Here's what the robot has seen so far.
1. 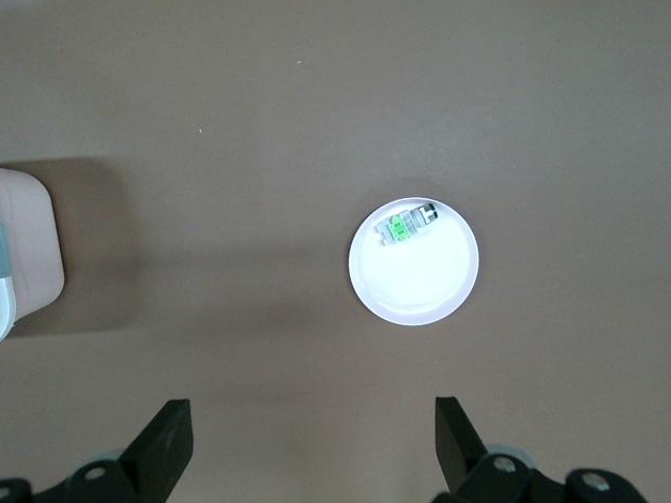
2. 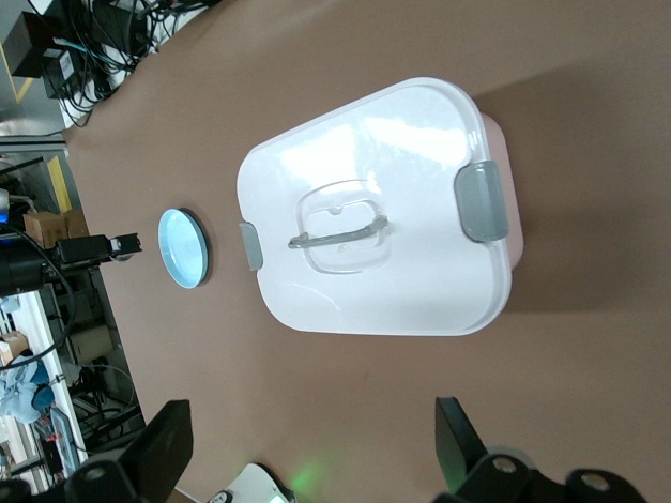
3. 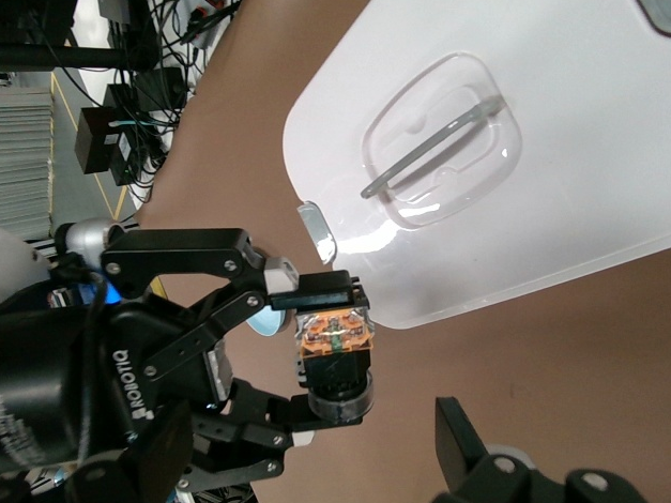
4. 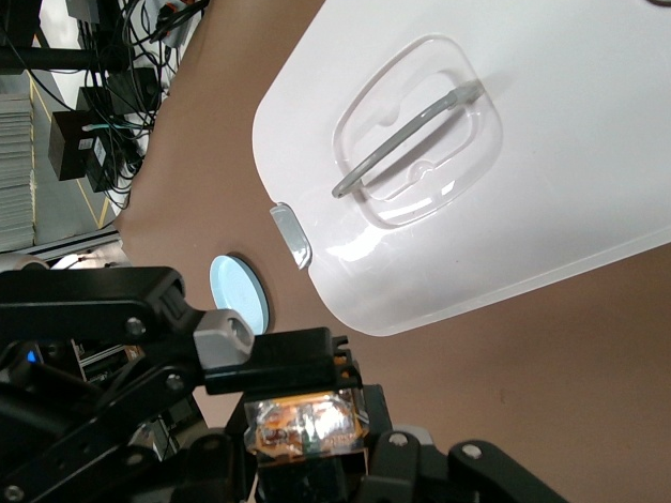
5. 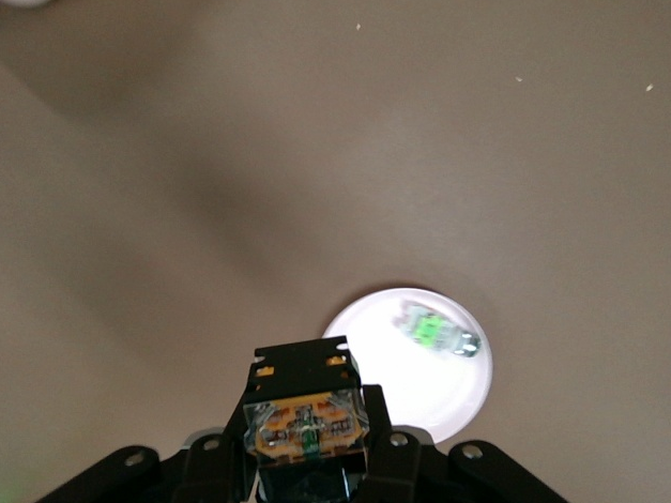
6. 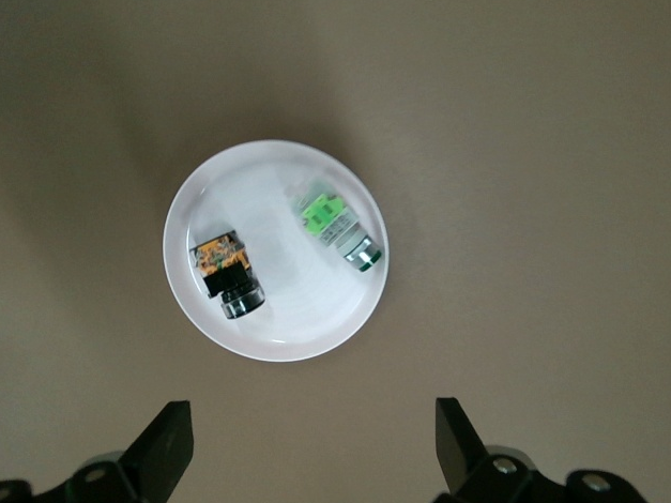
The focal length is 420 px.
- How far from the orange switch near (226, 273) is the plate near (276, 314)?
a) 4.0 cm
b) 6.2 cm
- b)
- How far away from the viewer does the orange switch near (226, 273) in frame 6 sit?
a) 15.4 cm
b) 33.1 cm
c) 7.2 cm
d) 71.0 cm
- b)
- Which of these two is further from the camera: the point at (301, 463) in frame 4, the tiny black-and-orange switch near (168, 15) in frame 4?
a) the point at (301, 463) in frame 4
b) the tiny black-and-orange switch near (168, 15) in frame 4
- b)
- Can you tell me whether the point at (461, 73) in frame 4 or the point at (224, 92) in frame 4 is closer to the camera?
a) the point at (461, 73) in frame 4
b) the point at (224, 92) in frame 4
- a)
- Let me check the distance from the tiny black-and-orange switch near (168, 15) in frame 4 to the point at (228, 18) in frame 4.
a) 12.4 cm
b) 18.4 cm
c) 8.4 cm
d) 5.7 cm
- a)
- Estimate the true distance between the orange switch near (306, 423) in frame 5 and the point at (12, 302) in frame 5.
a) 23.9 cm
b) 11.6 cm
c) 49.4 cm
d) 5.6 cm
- c)
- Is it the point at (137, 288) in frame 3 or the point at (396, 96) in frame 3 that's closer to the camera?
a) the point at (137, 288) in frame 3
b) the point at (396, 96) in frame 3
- a)
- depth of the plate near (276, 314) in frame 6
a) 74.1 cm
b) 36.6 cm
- b)
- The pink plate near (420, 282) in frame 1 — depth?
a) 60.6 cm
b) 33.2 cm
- a)
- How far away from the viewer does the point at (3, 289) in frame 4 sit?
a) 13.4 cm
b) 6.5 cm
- a)
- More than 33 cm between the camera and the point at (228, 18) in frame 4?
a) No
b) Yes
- b)
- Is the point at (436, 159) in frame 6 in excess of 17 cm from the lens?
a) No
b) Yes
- b)
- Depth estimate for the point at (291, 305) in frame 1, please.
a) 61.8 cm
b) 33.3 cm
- a)
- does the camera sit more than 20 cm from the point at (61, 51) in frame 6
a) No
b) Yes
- b)
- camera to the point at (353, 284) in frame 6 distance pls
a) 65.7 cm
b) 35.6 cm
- b)
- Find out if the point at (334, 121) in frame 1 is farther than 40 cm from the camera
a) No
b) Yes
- b)
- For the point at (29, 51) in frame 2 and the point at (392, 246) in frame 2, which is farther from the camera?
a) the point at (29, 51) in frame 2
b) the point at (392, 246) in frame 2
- a)
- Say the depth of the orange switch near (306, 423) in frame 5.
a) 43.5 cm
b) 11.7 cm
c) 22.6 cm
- b)
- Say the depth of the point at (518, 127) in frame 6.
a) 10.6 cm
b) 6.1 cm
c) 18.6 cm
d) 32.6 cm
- d)
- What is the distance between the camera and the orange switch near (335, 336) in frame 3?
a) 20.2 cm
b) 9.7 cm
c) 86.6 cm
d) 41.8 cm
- a)
